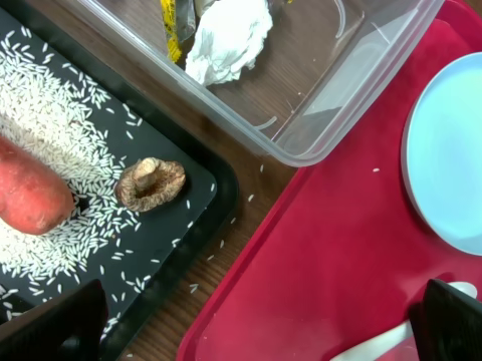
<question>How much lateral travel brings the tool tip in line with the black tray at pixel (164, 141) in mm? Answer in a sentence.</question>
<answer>It comes to 76 mm to the left.</answer>
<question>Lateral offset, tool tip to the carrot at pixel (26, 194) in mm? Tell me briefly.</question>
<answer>138 mm to the left.</answer>
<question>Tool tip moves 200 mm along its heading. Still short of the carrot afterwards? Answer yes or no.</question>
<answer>no</answer>
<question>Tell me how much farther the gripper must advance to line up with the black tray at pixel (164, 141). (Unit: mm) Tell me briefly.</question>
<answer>Something like 159 mm.</answer>
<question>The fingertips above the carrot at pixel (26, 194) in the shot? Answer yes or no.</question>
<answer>No.</answer>
